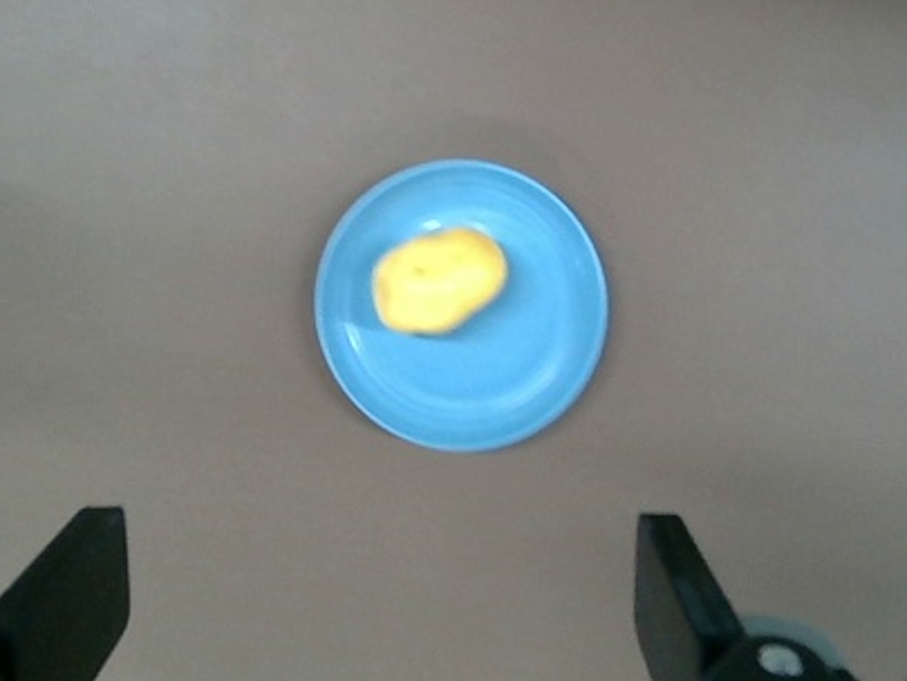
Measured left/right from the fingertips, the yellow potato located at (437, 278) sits 9 mm right.
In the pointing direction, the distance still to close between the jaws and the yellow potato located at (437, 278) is 402 mm.
